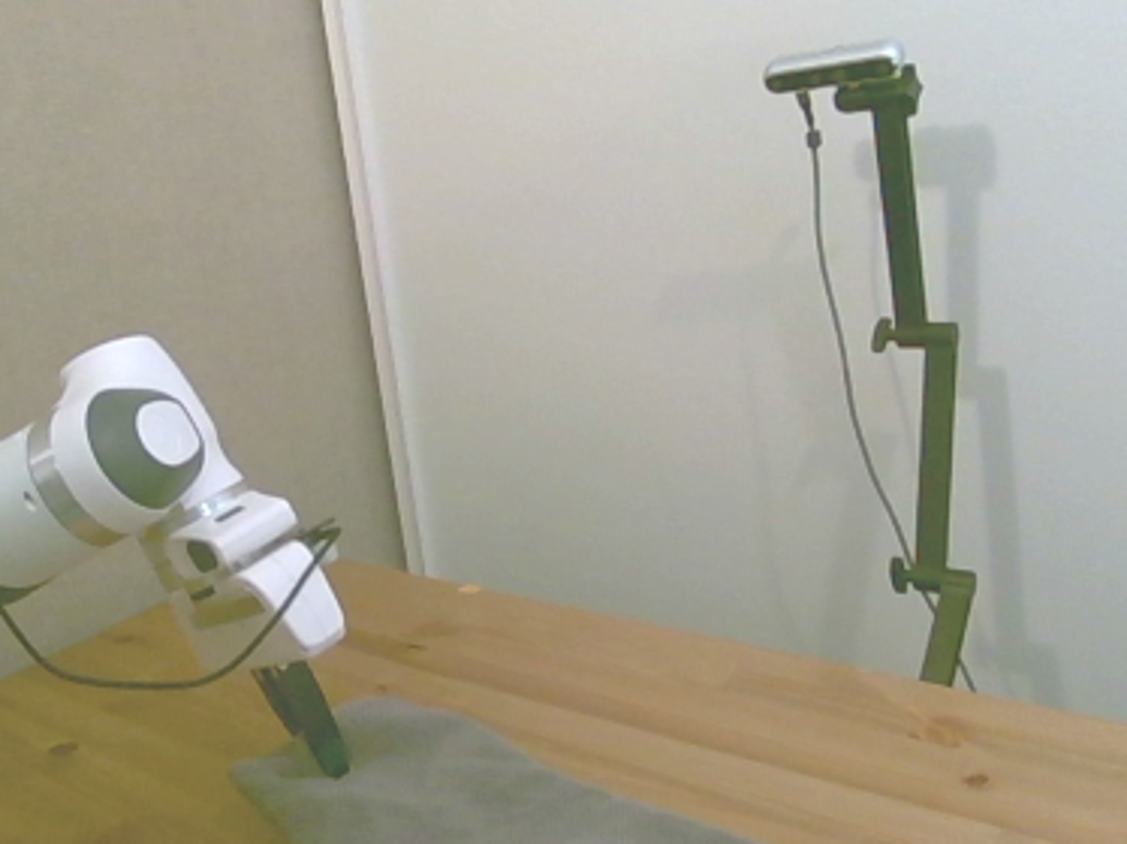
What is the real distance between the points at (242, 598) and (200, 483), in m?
0.085
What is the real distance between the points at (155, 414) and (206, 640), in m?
0.222
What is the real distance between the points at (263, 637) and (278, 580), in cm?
6.4
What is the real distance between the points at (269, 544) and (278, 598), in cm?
4.4
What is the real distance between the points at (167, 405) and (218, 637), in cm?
20.1
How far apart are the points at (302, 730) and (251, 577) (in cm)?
15.0
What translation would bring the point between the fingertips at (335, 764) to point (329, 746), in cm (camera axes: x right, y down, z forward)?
-0.3, -1.7, -1.3
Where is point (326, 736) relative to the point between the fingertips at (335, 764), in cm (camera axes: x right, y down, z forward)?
-0.5, -2.3, -1.4
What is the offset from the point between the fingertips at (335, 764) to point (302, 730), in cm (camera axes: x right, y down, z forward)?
-2.3, -2.7, -1.2
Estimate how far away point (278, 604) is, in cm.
77.4
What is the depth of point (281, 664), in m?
0.839
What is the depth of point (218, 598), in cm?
85.8
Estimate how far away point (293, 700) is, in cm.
84.9
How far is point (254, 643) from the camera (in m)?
0.838
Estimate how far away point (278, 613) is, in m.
0.778
